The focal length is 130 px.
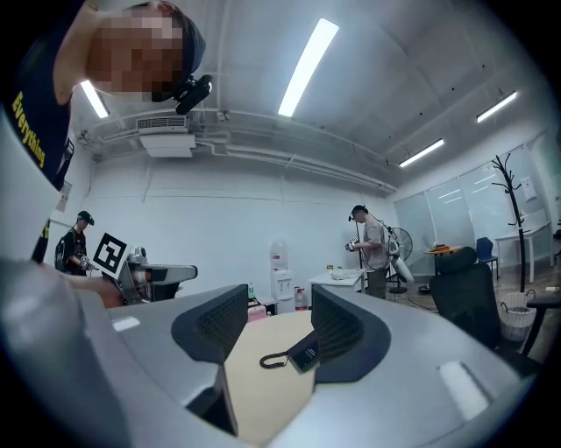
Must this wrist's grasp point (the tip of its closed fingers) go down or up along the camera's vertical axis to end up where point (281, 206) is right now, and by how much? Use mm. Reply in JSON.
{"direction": "up", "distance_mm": 338}

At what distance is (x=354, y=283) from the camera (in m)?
1.287

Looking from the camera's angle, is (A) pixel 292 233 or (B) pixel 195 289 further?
(A) pixel 292 233

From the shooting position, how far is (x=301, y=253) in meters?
2.408

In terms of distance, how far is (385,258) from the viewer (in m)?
1.331

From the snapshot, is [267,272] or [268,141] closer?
[267,272]

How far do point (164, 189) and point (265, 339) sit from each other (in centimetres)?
267.8

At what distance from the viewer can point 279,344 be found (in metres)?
0.463

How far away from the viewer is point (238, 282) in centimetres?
195.6

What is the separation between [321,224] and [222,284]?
2180 millimetres

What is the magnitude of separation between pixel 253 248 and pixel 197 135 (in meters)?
2.113

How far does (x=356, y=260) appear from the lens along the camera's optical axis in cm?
279.8

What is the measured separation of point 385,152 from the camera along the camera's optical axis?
281.7 cm

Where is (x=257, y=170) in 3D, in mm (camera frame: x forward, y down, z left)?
(2556, -1046, 449)

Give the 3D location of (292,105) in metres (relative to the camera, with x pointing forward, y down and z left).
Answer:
(1.276, -1.393, -0.153)

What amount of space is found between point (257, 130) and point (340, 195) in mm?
2409

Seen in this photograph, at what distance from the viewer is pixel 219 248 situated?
1992 millimetres

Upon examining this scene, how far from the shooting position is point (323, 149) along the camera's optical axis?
3.067 m

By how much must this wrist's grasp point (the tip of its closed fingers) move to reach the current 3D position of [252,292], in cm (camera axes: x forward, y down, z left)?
(167.0, 98.6, 39.4)

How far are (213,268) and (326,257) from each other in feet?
6.889

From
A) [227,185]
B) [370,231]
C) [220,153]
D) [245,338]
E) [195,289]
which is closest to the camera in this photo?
[245,338]

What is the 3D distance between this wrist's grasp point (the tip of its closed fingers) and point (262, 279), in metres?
2.190

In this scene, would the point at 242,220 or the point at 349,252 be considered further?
the point at 349,252

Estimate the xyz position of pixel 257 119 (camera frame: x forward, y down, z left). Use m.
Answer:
(2.183, -1.997, 0.432)

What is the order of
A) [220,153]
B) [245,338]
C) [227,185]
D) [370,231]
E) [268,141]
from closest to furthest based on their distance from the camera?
[245,338]
[370,231]
[220,153]
[227,185]
[268,141]

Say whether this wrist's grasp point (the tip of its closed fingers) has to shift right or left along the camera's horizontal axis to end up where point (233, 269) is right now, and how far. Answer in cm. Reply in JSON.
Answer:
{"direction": "left", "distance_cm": 72.4}

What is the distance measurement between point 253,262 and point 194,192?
1613 millimetres
